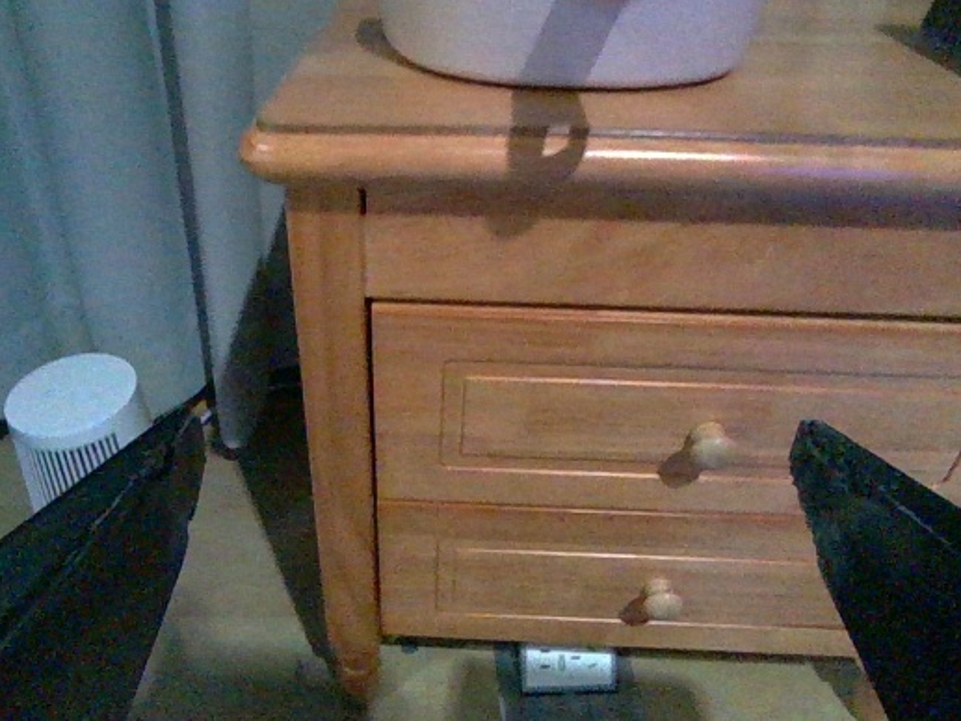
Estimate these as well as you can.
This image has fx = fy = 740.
* **forward gap from the jaw tips along the gripper's axis to the wooden nightstand near <582, 303>:** 23.3cm
* **the wooden nightstand near <582, 303> L/R of the jaws:** Right
